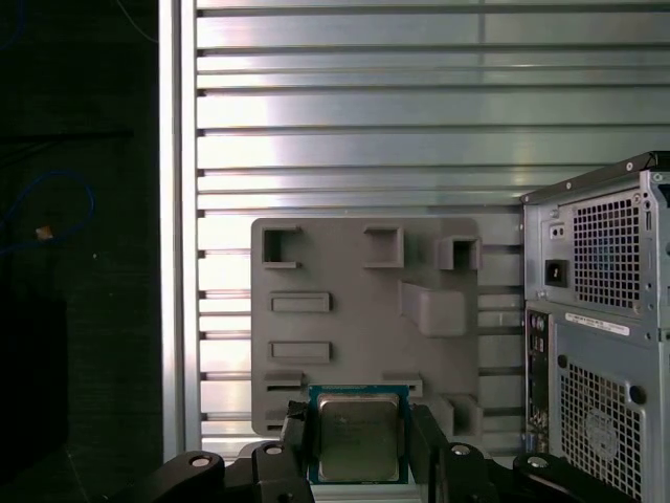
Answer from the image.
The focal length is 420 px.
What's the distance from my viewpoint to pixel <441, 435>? around 4.7 in
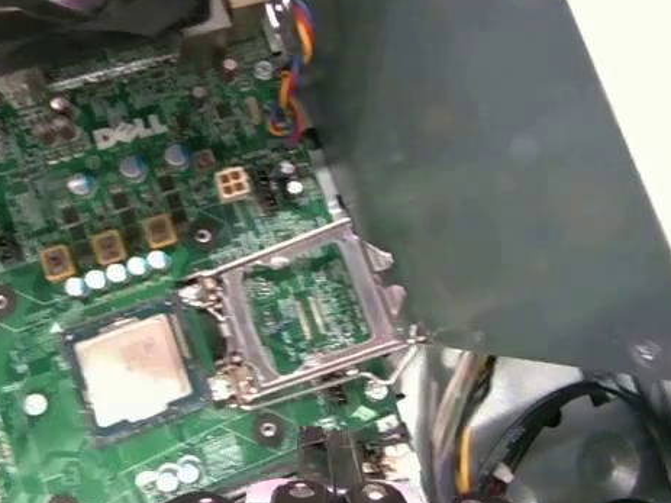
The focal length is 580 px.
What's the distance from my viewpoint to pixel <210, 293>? around 8.2 in
